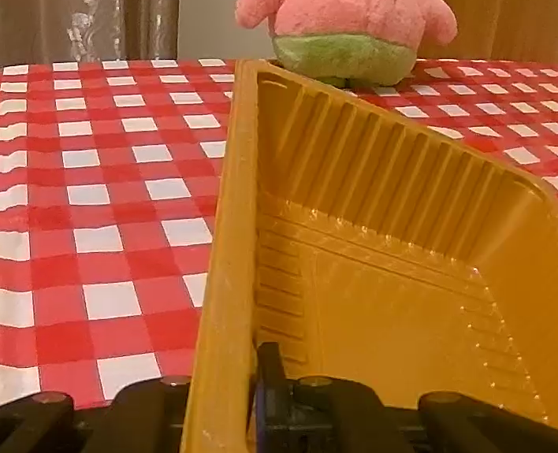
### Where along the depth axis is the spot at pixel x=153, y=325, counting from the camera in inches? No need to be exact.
11 inches

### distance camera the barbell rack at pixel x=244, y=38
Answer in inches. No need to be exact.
I don't see the barbell rack anywhere in the frame.

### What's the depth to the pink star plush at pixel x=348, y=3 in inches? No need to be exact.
22 inches

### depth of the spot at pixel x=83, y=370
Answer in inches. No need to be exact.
10 inches

